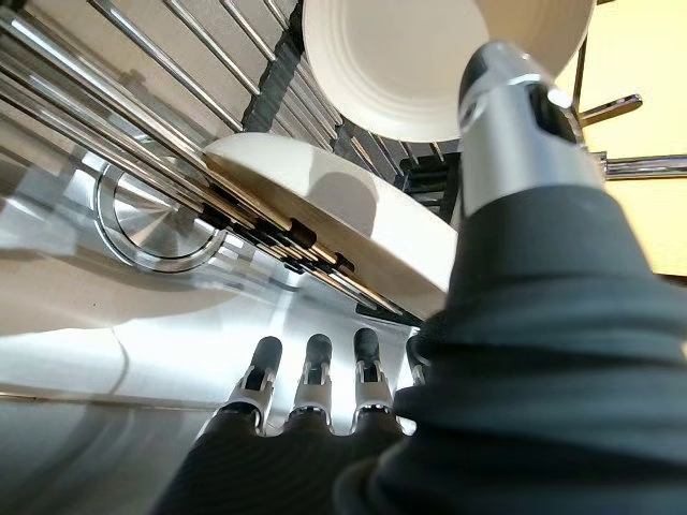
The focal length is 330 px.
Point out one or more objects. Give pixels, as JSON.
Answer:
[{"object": "sink drain", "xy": [150, 214]}, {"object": "upright plate", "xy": [429, 53]}]

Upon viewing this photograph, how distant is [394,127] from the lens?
0.285 metres
